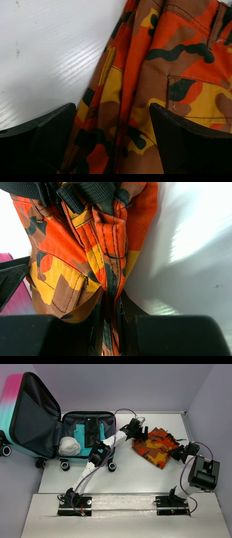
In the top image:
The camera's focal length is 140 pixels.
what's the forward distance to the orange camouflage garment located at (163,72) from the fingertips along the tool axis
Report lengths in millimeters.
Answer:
25
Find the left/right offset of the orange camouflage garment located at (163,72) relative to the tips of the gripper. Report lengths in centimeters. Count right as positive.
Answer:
5.5
